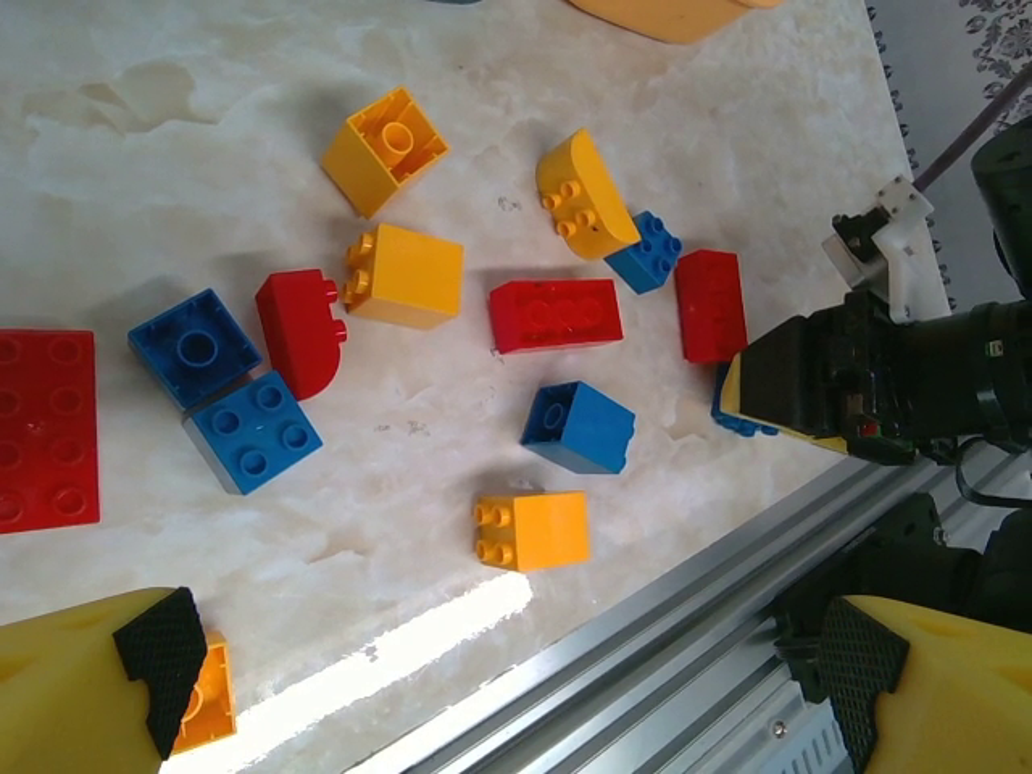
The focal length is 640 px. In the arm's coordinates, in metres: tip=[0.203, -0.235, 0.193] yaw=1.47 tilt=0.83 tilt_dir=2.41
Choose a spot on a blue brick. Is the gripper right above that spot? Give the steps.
Blue brick: at (195, 347)
Going straight down, the gripper lands at: (255, 549)
Error right in the image ≈ -0.029 m
Error up in the image ≈ 0.071 m
Image right, in the arm's axes = (cos(yaw), sin(yaw)) = (cos(1.47), sin(1.47)) = (0.101, 0.995)
Image up, in the arm's axes = (-sin(yaw), cos(yaw)) = (-0.995, 0.101)
Move = error right × image right + error up × image up = -0.029 × (0.101, 0.995) + 0.071 × (-0.995, 0.101) = (-0.074, -0.022) m
Target = tip + move = (0.203, -0.235) + (-0.074, -0.022) = (0.129, -0.257) m
Length of the move = √((-0.074)² + (-0.022)²) = 0.077 m
Lined up (within 0.02 m)? 0.077 ≥ 0.02, so no
